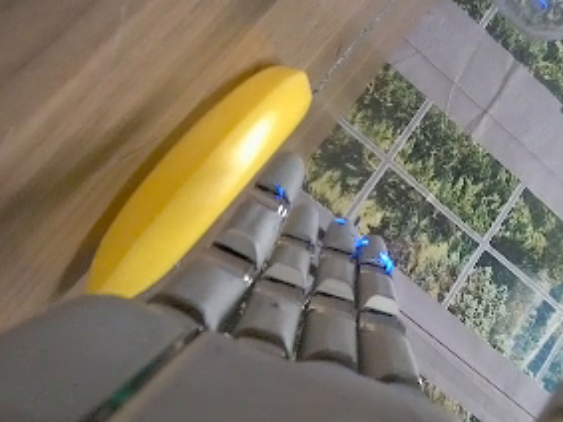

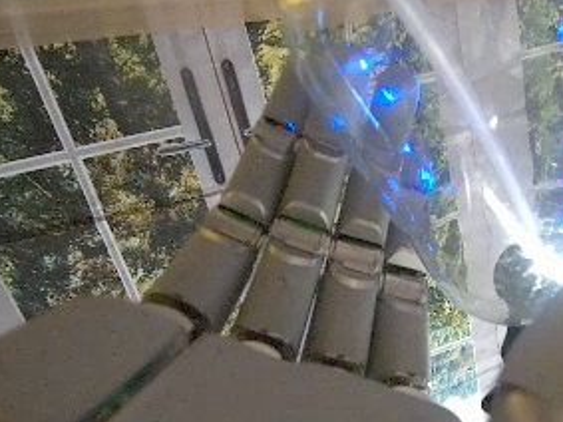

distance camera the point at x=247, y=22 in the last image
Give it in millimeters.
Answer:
566 millimeters
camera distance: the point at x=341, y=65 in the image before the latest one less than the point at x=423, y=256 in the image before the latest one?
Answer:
Yep
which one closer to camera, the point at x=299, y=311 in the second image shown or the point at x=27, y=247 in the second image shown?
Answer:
The point at x=299, y=311 in the second image shown
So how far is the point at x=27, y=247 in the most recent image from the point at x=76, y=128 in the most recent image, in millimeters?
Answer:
138 millimeters
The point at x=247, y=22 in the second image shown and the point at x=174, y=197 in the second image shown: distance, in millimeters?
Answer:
209 millimeters
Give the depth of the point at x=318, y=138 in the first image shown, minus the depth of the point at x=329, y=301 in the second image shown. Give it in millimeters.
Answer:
512 millimeters
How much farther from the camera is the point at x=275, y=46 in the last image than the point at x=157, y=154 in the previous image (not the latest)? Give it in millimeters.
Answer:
344 millimeters
